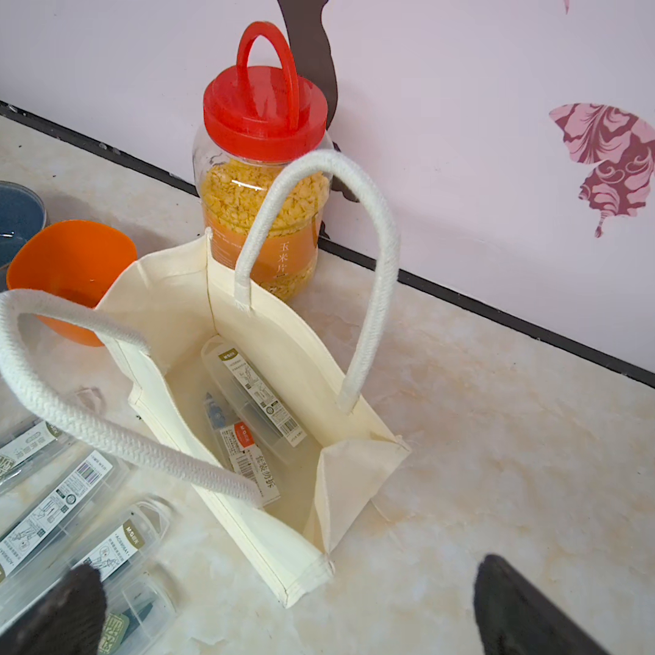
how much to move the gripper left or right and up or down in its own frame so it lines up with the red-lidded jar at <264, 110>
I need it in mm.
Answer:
Shift 24 mm to the left and 103 mm up.
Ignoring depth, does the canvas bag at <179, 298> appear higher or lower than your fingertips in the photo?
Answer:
In the photo, the canvas bag at <179, 298> appears higher than the fingertips.
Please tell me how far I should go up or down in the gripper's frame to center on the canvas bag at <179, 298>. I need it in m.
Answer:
The up/down offset of the canvas bag at <179, 298> from the tool axis, in the gripper's own frame, is 0.033 m down.
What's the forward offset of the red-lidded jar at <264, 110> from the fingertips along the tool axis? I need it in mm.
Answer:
Estimated 325 mm.
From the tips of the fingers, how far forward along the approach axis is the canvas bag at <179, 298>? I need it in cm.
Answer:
About 27.8 cm along the axis.
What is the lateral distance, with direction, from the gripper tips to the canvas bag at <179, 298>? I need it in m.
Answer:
0.099 m to the left or so.
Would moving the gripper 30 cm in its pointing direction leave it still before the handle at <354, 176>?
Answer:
no
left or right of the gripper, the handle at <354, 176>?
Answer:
Looks like right.
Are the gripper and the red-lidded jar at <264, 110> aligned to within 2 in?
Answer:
no
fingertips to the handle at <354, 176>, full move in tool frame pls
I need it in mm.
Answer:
Using the gripper's own axes, the move from the fingertips to the handle at <354, 176> is 30 mm to the right, 70 mm up and 153 mm forward.
